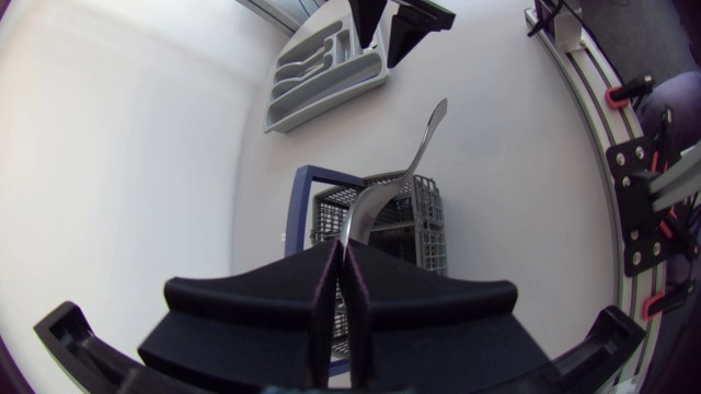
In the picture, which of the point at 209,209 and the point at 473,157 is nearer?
the point at 473,157

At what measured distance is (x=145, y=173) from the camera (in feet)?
1.782

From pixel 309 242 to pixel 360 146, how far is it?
8.66 inches

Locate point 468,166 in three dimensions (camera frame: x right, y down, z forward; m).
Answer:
(0.187, -0.017, 0.329)

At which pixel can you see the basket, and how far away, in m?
(431, 219), 0.272 m

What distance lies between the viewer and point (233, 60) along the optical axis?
0.874 m

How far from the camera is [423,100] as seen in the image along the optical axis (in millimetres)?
407

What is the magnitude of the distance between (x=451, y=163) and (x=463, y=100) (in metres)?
0.111

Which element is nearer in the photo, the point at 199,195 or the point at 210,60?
the point at 199,195

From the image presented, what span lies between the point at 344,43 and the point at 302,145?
28.5 centimetres

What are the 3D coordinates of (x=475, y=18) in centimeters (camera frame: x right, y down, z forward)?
(27.1, -32.1, 36.4)

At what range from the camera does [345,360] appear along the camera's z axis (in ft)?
0.711

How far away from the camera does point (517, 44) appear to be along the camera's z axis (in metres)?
0.302

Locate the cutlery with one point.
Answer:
[379,197]

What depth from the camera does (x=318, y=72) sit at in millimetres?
608

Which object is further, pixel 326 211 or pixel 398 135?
pixel 398 135

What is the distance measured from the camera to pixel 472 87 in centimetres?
34.9

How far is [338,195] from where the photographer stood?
1.120 ft

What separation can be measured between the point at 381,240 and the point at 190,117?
722 millimetres
